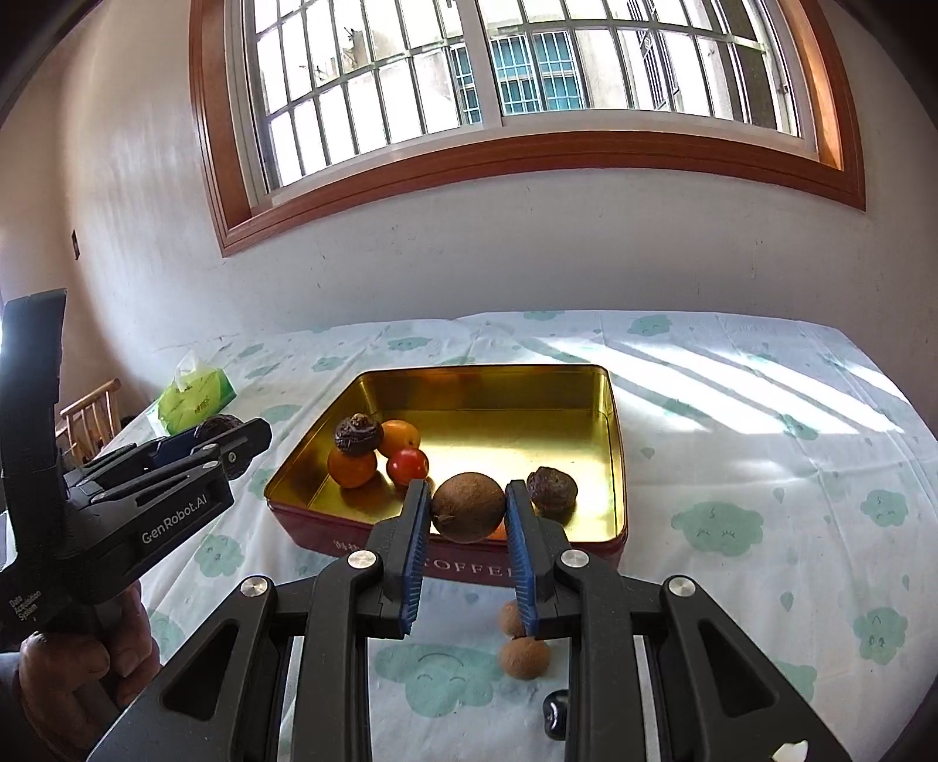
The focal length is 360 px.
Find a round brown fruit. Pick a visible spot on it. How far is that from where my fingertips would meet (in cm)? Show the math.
Where the fingertips would meet: at (469, 499), depth ≈ 12.9 cm
Round brown fruit: at (469, 507), depth ≈ 11.0 cm
Ahead = object depth - fingertip depth = 11.0 - 12.9 = -1.9 cm
Right of the fingertips ≈ 0.0 cm
Down from the fingertips ≈ -0.3 cm
Distance = √(ahead² + right² + down²) = √((-1.9)² + 0.0² + (-0.3)²) = 1.9 cm
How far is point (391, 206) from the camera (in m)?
0.616
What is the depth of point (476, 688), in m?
0.142
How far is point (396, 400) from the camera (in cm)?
36.1
